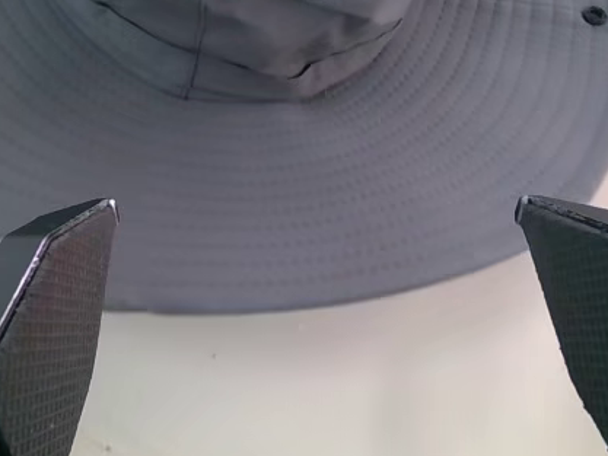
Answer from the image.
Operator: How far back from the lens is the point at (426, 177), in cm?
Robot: 18.9 cm
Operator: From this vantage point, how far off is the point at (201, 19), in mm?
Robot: 149 mm
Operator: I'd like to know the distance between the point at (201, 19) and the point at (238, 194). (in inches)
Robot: 2.0 in
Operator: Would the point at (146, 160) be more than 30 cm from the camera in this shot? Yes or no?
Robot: no
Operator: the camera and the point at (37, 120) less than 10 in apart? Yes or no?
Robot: yes
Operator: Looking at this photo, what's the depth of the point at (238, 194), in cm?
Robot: 17.2 cm
